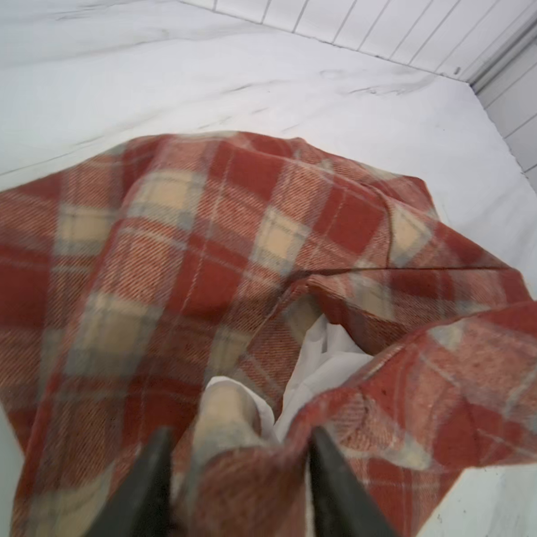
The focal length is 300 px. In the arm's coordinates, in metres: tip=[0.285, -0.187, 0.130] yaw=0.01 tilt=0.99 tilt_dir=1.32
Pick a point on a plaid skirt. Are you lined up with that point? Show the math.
Plaid skirt: pixel (209, 259)
Spot straight below the gripper: (163, 436)
Gap right in the image ≈ 0.014 m
Gap up in the image ≈ 0.101 m
Image right, in the arm's axes = (cos(yaw), sin(yaw)) = (cos(0.01), sin(0.01)) = (1.000, 0.010)
Image up, in the arm's axes = (-sin(yaw), cos(yaw)) = (-0.010, 1.000)
Move = gap right × image right + gap up × image up = 0.014 × (1.000, 0.010) + 0.101 × (-0.010, 1.000) = (0.013, 0.101) m
New position = tip + move = (0.285, -0.187) + (0.013, 0.101) = (0.298, -0.086) m
Length of the move = √(0.013² + 0.101²) = 0.102 m
Lined up (within 0.02 m)? 0.102 ≥ 0.02, so no
